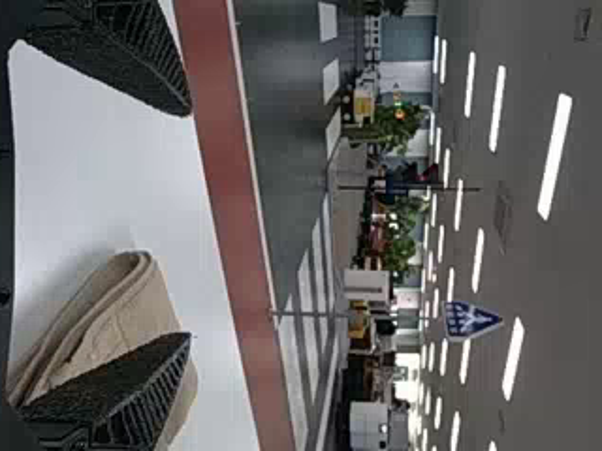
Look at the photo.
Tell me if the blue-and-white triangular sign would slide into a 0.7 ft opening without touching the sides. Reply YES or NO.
NO

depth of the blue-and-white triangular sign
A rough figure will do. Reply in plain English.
The distance between the lens and the blue-and-white triangular sign is 11 ft.

